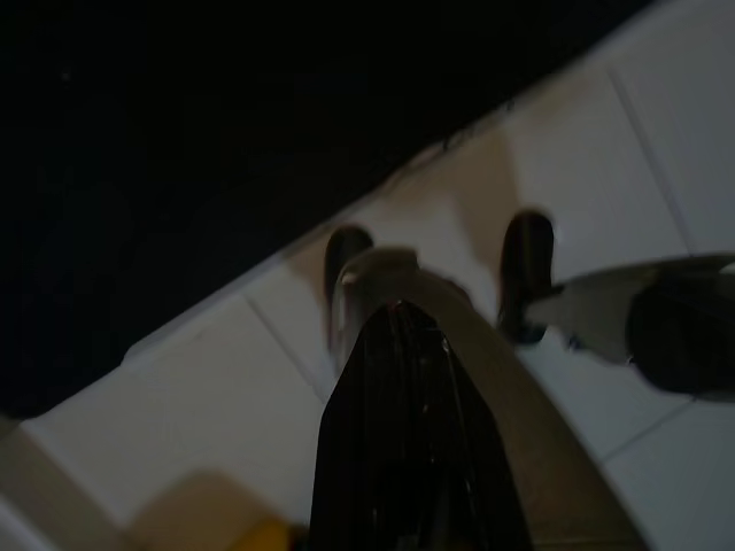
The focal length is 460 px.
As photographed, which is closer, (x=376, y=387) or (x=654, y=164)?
(x=376, y=387)

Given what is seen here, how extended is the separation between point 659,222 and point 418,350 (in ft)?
2.557

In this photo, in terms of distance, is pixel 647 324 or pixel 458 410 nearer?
pixel 458 410

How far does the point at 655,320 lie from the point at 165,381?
614 mm

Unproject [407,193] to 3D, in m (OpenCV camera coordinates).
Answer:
(0.055, -0.118, 0.652)

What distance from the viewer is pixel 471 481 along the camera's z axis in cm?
6.6

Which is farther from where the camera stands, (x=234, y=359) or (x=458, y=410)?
(x=234, y=359)

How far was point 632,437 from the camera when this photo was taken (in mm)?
765

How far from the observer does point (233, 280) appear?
64.1 centimetres

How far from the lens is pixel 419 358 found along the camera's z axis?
0.271 feet

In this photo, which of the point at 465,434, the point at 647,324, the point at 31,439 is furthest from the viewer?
the point at 31,439

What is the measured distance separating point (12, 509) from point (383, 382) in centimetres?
73.6

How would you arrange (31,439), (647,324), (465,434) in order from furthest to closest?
(31,439)
(647,324)
(465,434)

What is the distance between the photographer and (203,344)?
66.0 centimetres

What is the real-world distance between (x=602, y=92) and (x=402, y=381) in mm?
738

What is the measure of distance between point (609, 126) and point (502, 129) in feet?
0.554

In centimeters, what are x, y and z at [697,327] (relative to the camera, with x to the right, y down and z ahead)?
(22.8, 3.5, 31.4)

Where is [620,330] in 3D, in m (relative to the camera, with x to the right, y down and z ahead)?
(0.222, 0.047, 0.400)

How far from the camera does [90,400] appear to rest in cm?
65.3

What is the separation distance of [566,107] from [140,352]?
0.709 meters

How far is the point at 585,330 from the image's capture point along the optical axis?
0.475 metres

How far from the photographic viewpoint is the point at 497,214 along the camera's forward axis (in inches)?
26.61

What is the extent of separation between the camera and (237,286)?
0.646 metres
